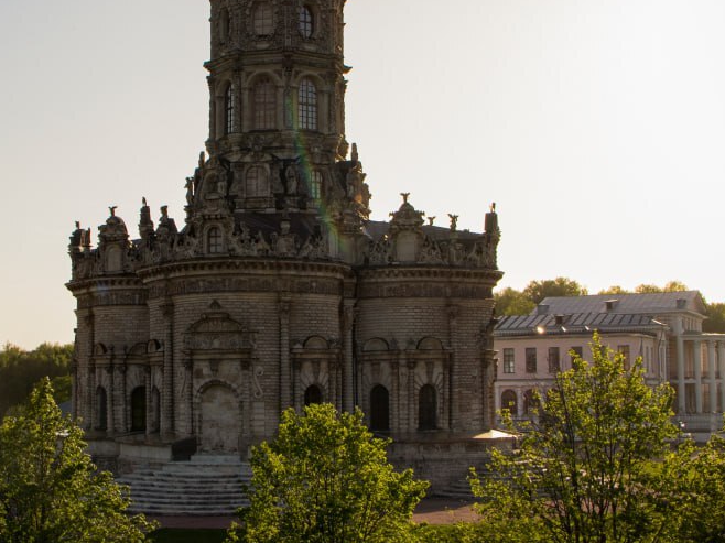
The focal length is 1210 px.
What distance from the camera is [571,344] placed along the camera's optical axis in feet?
257

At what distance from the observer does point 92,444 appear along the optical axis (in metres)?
49.9

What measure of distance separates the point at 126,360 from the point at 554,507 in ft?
110

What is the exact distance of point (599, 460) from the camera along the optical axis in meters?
19.3

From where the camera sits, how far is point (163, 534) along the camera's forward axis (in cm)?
3641

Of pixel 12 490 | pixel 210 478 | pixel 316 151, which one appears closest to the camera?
pixel 12 490

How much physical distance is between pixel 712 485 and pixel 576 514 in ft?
7.18

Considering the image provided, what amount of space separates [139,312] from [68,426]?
27.4 m

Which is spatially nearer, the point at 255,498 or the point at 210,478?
the point at 255,498

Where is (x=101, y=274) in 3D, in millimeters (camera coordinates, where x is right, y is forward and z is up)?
(-11102, 51190, -145)

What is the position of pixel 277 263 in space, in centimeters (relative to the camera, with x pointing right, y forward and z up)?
(-318, 4499, 29)

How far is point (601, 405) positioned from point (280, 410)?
1068 inches

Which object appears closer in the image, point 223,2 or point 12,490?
point 12,490

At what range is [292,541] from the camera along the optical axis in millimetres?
18481

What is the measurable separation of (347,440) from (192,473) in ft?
81.2

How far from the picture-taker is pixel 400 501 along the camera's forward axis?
1940 centimetres

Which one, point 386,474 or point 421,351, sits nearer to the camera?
point 386,474

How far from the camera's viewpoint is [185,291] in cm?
4541

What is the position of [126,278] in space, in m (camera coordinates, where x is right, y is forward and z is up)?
(-9.94, 50.61, -0.28)

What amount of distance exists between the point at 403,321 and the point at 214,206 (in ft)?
29.5

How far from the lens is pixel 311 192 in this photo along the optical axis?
162 feet

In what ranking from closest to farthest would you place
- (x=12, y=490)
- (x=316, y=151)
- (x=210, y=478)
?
(x=12, y=490)
(x=210, y=478)
(x=316, y=151)

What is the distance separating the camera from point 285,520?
1866cm
